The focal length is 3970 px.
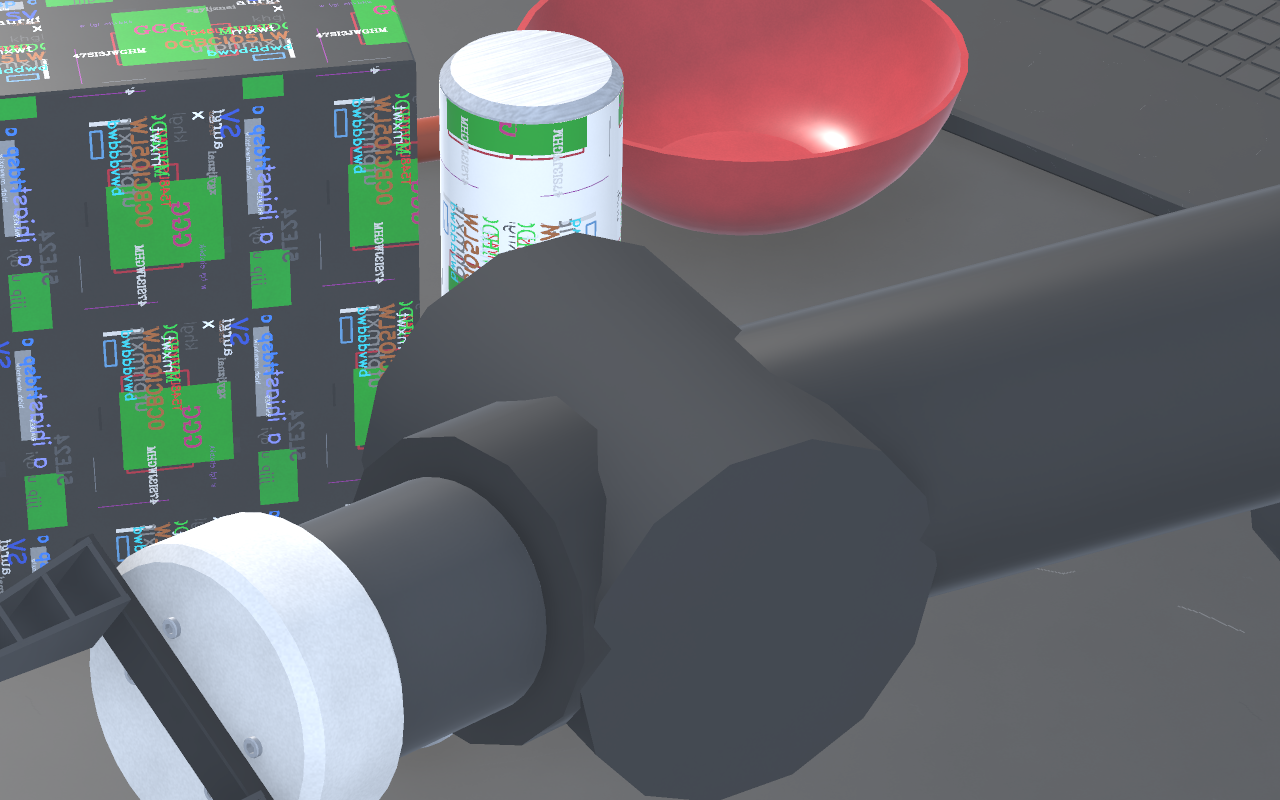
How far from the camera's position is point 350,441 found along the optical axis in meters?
1.31

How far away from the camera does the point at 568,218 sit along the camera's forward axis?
1.42m

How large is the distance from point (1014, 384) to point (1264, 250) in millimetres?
76

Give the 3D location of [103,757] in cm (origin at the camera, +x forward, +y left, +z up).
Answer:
(127.8, 17.3, -11.5)

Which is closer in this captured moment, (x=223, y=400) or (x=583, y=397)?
(x=583, y=397)

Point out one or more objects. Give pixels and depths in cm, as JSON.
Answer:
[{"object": "bowl", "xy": [768, 102], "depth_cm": 163.5}]

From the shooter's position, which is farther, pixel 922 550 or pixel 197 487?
pixel 197 487

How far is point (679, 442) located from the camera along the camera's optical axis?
38.19 inches

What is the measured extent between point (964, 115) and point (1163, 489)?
62.2cm

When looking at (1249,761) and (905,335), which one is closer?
(905,335)

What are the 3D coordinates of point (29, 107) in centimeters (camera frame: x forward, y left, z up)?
(122.1, 18.8, 9.0)

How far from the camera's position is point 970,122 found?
5.327 ft

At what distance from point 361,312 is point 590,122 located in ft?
0.50

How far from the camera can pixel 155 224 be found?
125.3 centimetres

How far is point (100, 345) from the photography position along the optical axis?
4.175 feet

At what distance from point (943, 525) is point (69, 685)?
407mm

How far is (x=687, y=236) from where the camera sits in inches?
61.49

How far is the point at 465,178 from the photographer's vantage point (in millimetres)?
1417
